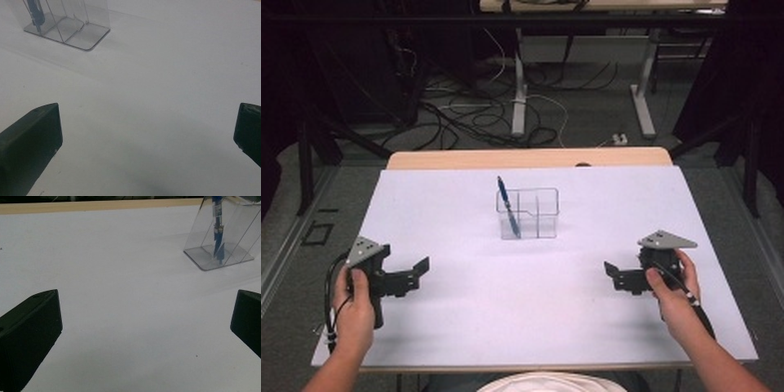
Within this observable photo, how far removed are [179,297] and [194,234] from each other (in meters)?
0.11

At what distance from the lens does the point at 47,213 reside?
0.34 m

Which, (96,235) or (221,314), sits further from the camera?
(96,235)

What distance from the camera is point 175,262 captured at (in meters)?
0.28

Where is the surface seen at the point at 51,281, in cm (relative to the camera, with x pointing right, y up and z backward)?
(-9.8, 1.6, -22.3)

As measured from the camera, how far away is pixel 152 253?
0.29m

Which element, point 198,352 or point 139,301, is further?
point 139,301

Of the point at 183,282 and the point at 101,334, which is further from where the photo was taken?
the point at 183,282

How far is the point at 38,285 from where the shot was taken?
21.6 cm

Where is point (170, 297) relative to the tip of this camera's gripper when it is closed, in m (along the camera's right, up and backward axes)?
(0.039, -0.002, -0.119)

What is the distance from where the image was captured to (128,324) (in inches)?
7.69

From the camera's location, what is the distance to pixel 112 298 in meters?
0.22

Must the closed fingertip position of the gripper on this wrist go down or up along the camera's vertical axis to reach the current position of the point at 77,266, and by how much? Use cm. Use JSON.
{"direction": "up", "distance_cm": 4.0}

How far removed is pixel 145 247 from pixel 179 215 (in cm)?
16.9

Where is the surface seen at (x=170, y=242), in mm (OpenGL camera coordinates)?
(74, 93, -322)

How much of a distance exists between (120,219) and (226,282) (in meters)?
0.23

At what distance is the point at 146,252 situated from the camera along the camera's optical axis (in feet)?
0.95

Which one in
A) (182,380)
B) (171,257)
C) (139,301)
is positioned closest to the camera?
(182,380)

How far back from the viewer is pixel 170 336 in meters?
0.19

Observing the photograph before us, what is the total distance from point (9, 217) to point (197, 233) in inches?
12.61

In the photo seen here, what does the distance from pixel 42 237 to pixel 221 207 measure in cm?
26.4

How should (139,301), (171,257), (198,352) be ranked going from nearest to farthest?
(198,352), (139,301), (171,257)

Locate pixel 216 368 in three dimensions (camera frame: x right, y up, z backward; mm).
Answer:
(86, -74, -173)

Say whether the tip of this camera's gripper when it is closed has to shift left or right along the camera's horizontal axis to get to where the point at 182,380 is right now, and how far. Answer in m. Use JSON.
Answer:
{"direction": "right", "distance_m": 0.035}

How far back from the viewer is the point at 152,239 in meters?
0.32

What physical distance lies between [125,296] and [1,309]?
134 millimetres

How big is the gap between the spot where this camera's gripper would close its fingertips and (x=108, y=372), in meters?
0.09
